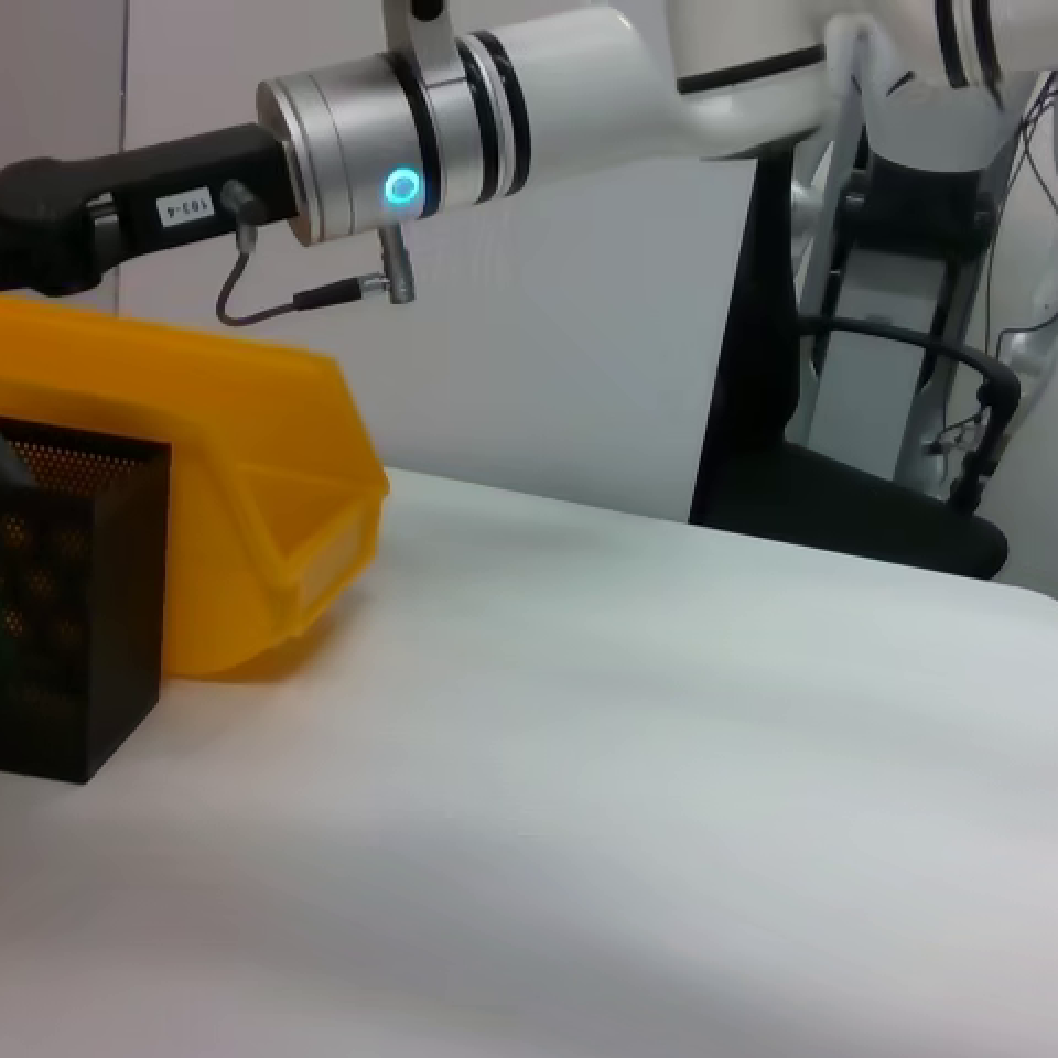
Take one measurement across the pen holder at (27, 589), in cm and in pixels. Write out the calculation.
Actual size ≈ 13.1 cm
Edge pixels: (18, 772), (33, 424)
Apparent size = √((33 − 18)² + (772 − 424)²) = 348 px
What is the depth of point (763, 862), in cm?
48.6
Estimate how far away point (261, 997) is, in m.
0.39
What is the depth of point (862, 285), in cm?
245.2
